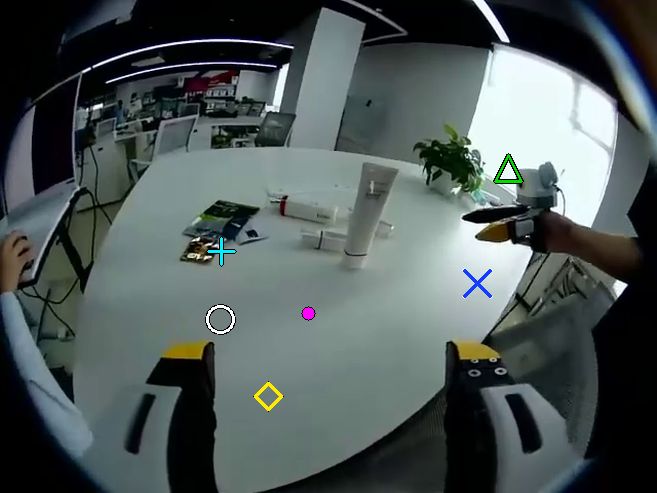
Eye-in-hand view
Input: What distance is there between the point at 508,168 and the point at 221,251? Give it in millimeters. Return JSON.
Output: {"answer_mm": 2662}
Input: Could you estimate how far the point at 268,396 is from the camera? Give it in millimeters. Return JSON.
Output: {"answer_mm": 184}
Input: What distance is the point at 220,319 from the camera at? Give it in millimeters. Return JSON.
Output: {"answer_mm": 245}
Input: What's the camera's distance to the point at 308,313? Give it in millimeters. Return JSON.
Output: {"answer_mm": 289}
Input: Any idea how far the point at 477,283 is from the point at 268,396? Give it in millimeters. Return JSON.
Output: {"answer_mm": 489}
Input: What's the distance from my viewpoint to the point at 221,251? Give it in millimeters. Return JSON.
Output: {"answer_mm": 347}
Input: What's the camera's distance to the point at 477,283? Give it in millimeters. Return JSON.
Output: {"answer_mm": 429}
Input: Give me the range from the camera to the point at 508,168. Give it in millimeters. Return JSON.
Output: {"answer_mm": 1680}
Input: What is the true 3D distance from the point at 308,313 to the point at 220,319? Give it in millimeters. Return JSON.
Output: {"answer_mm": 122}
